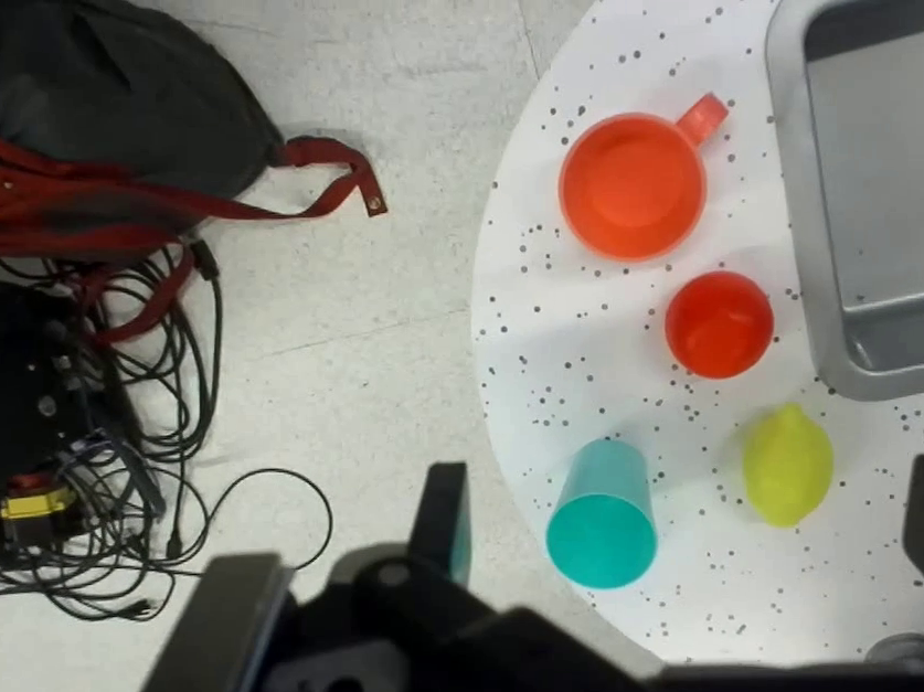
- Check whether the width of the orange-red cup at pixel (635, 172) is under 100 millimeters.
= yep
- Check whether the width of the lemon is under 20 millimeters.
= nope
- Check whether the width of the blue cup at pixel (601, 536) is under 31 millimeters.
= nope
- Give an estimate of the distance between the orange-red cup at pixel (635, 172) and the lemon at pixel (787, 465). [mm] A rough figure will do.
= 145
